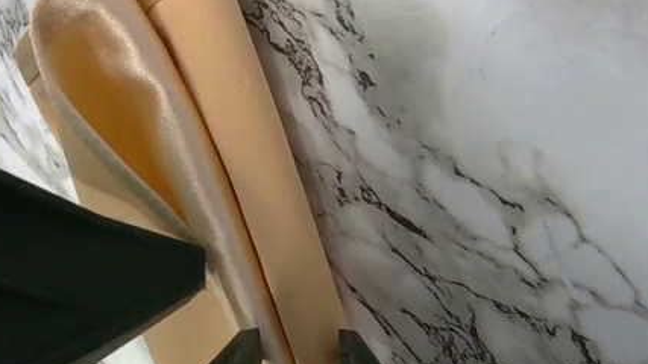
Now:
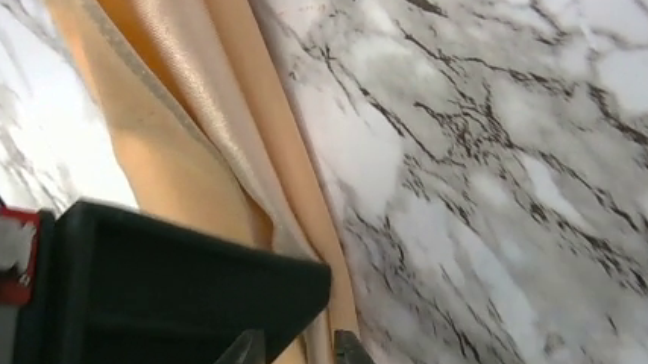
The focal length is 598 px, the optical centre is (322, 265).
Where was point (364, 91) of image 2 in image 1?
[352, 288]
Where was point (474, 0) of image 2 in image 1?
[458, 233]
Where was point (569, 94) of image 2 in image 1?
[552, 334]
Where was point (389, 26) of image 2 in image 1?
[375, 237]
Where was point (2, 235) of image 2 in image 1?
moved
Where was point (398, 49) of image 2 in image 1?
[385, 258]
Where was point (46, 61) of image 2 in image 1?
hidden
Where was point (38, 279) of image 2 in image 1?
moved
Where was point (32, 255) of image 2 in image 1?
moved
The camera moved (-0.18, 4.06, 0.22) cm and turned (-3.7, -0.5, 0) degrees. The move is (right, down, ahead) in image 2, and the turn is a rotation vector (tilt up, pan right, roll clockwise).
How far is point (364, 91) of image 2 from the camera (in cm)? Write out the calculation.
Match in image 1: (352, 288)
Lens distortion: small
Without the rotation = (352, 288) rotated by (3.7, 0.5, 0) degrees = (357, 249)
Parallax in y = 249 − 91 = 158 px
Pixels from centre = 249 − 265 = -16 px
Depth = (focal length × move down − pixels from centre × move ahead) ÷ parallax = (598 × 4.06 − (-16) × 0.22) ÷ 158 = (2427.88 − (-3.52)) ÷ 158 = 2431.4 ÷ 158 = 15.4 cm
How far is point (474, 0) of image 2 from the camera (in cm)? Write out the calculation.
Match in image 1: (458, 233)
Lens distortion: small
Without the rotation = (458, 233) rotated by (3.7, 0.5, 0) degrees = (464, 194)
Parallax in y = 194 − 0 = 194 px
Pixels from centre = 194 − 265 = -71 px
Depth = (focal length × move down − pixels from centre × move ahead) ÷ parallax = (598 × 4.06 − (-71) × 0.22) ÷ 194 = (2427.88 − (-15.62)) ÷ 194 = 2443.5 ÷ 194 = 12.6 cm
